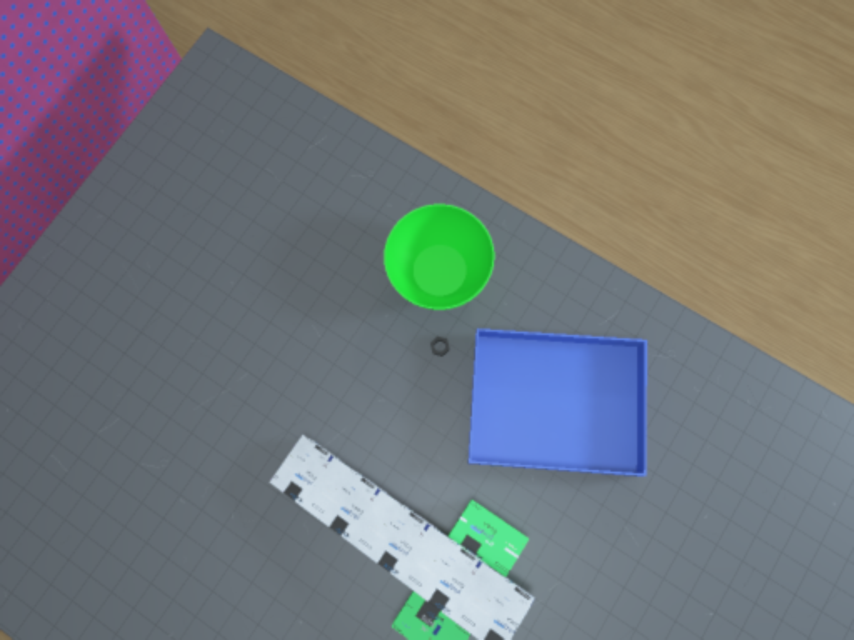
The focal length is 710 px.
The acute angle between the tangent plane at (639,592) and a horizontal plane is 0 degrees.
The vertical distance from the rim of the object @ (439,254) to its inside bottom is 4 cm.
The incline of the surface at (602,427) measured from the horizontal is 0 degrees.
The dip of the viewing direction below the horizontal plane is 77 degrees.
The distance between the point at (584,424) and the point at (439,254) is 21 cm.
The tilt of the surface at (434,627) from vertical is 90 degrees.
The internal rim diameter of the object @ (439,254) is 9 cm.
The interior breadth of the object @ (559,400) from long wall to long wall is 11 cm.
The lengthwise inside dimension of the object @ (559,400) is 15 cm.
